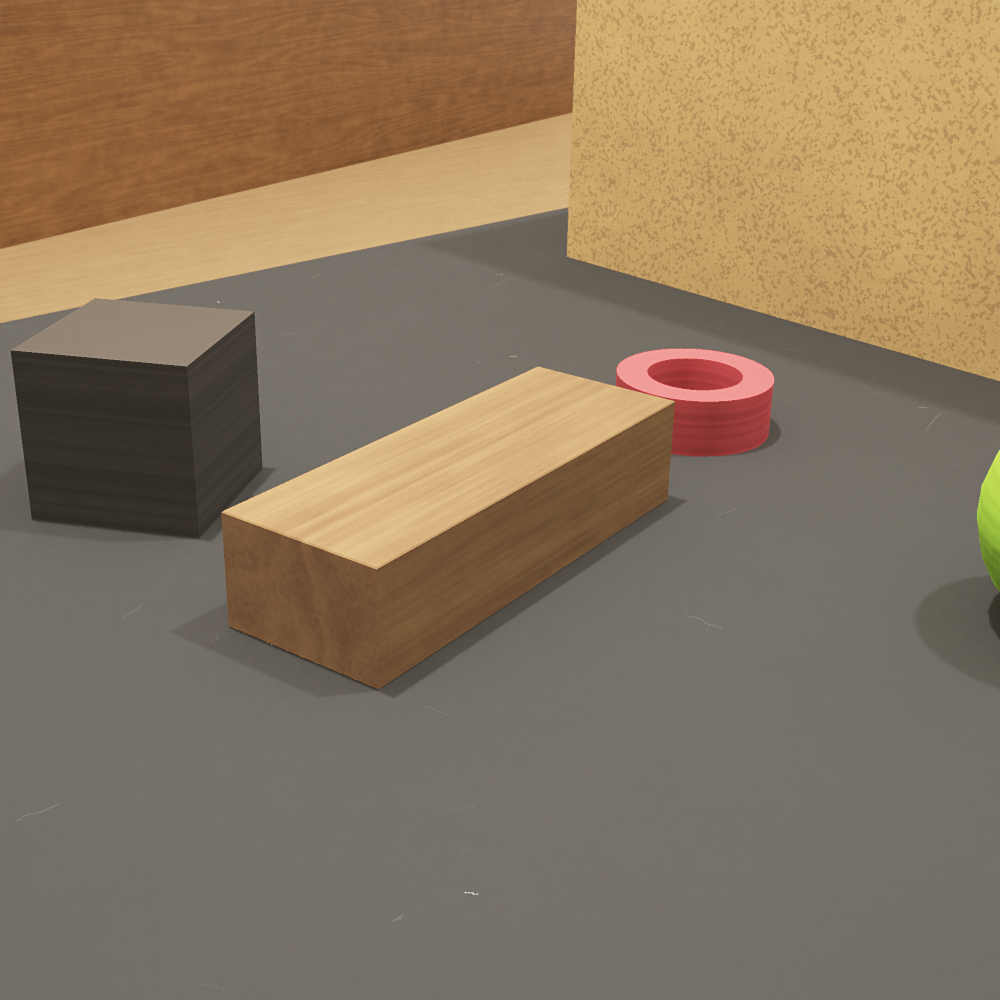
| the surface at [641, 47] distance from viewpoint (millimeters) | 623 |
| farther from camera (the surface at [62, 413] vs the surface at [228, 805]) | surface at [62, 413] |
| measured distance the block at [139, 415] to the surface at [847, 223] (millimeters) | 307 |
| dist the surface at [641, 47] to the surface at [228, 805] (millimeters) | 432 |
